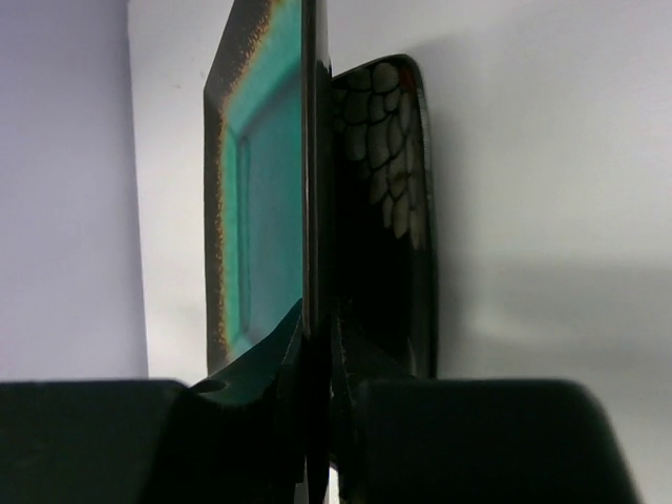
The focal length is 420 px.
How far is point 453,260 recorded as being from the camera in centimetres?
19.2

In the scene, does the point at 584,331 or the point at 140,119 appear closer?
the point at 584,331

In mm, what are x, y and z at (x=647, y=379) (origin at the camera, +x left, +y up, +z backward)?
(-105, -42, -140)

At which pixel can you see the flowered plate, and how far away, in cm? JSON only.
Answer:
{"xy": [391, 189], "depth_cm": 17.9}

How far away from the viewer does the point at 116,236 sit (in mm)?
503

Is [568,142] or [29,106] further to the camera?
[29,106]

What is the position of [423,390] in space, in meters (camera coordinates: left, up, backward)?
(-0.008, -0.012, -0.038)

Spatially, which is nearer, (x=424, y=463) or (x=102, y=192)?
(x=424, y=463)

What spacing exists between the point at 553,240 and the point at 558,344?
0.04 metres

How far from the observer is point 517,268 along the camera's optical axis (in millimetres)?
171

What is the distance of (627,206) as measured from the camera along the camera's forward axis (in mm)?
142

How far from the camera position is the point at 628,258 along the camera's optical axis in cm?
14.2

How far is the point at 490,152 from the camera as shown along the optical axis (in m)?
0.18

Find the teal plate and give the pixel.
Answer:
(263, 200)

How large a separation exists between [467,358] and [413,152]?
96 millimetres

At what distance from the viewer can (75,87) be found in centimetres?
46.5

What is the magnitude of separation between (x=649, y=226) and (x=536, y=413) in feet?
0.46

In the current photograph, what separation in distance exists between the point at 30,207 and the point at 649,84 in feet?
1.75

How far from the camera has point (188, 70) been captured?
15.26 inches
